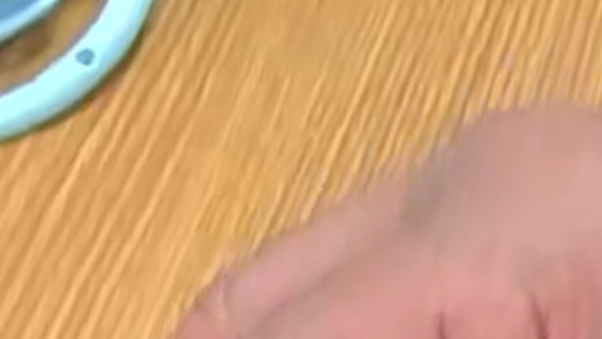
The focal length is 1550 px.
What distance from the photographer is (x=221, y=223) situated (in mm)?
331

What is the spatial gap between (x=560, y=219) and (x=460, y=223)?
0.013m

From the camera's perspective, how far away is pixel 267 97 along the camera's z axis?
0.356m

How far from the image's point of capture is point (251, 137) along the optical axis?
34.9 centimetres

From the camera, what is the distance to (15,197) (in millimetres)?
333

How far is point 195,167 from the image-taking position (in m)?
0.342

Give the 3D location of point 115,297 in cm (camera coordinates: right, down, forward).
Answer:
(-3.8, 2.6, 31.6)

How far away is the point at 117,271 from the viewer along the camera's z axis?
321mm

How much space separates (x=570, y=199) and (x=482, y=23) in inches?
6.80

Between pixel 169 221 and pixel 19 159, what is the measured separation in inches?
1.48

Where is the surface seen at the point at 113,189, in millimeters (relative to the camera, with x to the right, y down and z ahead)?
(-41, 4, 336)

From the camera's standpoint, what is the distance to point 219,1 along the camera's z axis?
37.7 cm

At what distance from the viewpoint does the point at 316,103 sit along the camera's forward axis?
0.356m

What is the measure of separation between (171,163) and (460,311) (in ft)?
0.489

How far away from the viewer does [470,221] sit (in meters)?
0.208

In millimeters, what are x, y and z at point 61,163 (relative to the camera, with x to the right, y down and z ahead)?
(-53, -1, 340)
